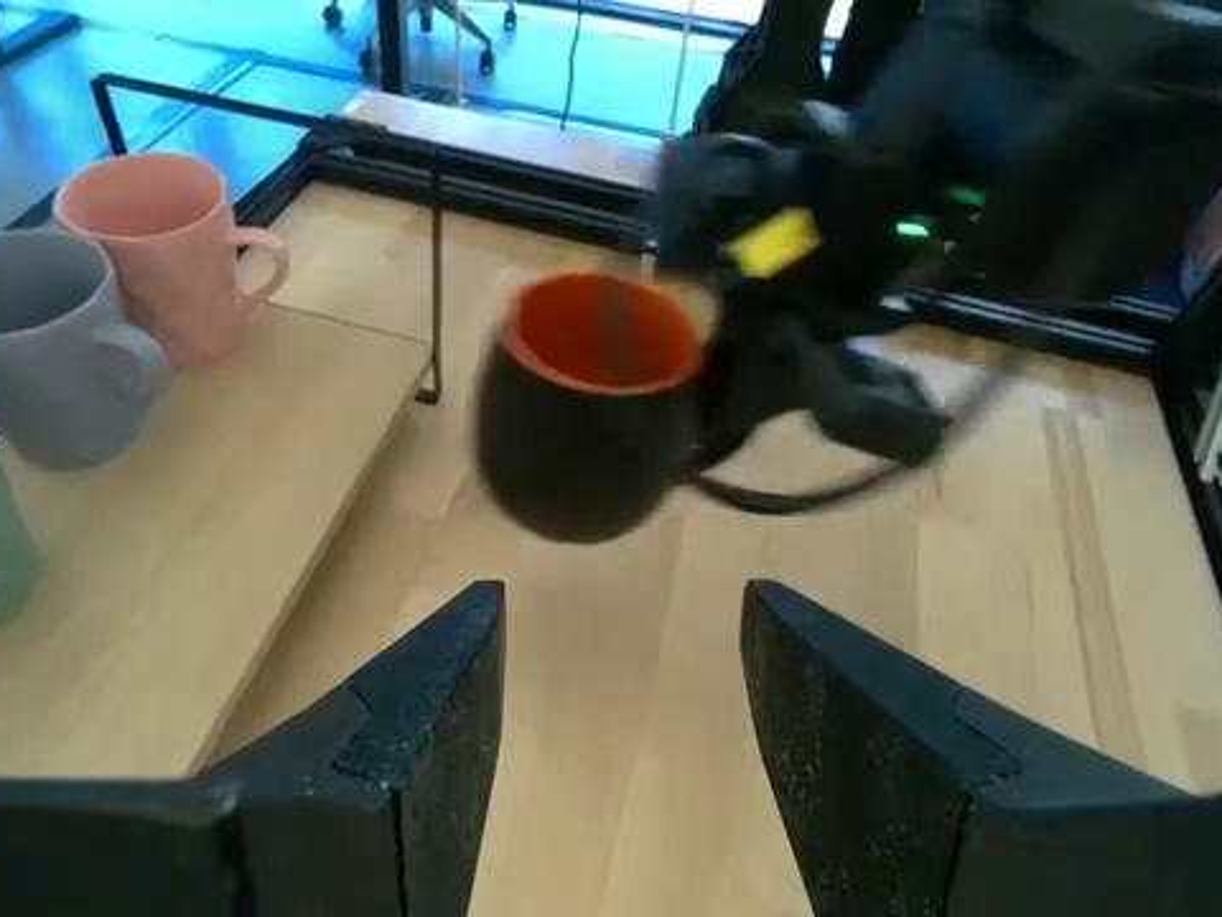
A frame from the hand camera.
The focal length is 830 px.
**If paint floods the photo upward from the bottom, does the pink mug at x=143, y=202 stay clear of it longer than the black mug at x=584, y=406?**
Yes

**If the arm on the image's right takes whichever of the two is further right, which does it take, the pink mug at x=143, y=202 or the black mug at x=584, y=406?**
The black mug

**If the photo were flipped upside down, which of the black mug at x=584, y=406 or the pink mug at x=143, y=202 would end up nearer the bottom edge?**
The pink mug

